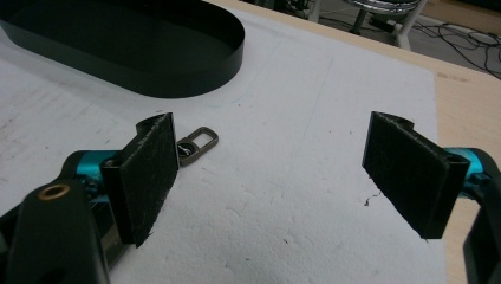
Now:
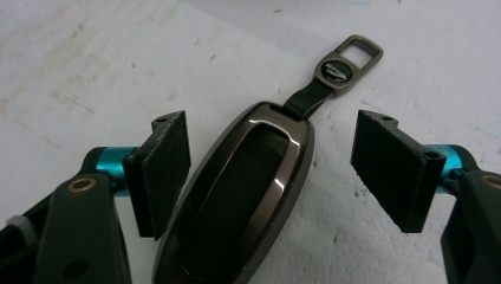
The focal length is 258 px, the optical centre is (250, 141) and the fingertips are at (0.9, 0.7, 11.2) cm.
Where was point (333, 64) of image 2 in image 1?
[183, 145]
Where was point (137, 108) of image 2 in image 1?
[43, 177]
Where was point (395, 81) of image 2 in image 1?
[226, 154]
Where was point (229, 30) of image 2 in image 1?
[123, 123]
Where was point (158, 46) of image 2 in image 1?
[69, 134]
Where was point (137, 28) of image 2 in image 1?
[55, 122]
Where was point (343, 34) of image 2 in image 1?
[198, 126]
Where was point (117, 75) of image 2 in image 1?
[32, 154]
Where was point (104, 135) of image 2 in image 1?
[11, 196]
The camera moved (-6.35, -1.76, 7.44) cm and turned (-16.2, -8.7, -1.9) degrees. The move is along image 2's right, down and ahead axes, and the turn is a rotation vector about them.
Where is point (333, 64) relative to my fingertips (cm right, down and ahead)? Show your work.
In image 1: (183, 145)
Lens distortion: small
With the camera's turn undone = (183, 145) rotated by (16.2, 8.7, 1.9) degrees = (223, 70)
Shift in x = 223 - 333 = -110 px
Pixels from centre = 223 - 250 = -27 px
Depth = (focal length * move right - pixels from centre * move ahead) / shift = (258 * (-6.35) - (-27) * 7.44) / (-110) = (-1638.3 - (-200.88)) / (-110) = -1437.42 / (-110) = 13.1 cm
Right of the camera = (x - centre x) * depth / focal length = (333 - 250) * 13.1 / 258 = 4.2 cm
Down from the camera = (y - centre y) * depth / focal length = (64 - 141) * 13.1 / 258 = -3.9 cm
Offset = (right, down, depth) - fingertips = (4.2, -3.9, 13.1) - (0.9, 0.7, 11.2) = (3.3, -4.6, 1.9) cm
Between the fingers? no
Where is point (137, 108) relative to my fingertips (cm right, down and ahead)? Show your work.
In image 1: (43, 177)
Lens distortion: small
With the camera's turn undone = (43, 177) rotated by (16.2, 8.7, 1.9) degrees = (100, 98)
Shift in x = 100 - 137 = -37 px
Pixels from centre = 100 - 250 = -150 px
Depth = (focal length * move right - pixels from centre * move ahead) / shift = (258 * (-6.35) - (-150) * 7.44) / (-37) = (-1638.3 - (-1116)) / (-37) = -522.3 / (-37) = 14.1 cm
Right of the camera = (x - centre x) * depth / focal length = (137 - 250) * 14.1 / 258 = -6.2 cm
Down from the camera = (y - centre y) * depth / focal length = (108 - 141) * 14.1 / 258 = -1.8 cm
Offset = (right, down, depth) - fingertips = (-6.2, -1.8, 14.1) - (0.9, 0.7, 11.2) = (-7.1, -2.5, 2.9) cm
Between the fingers? no
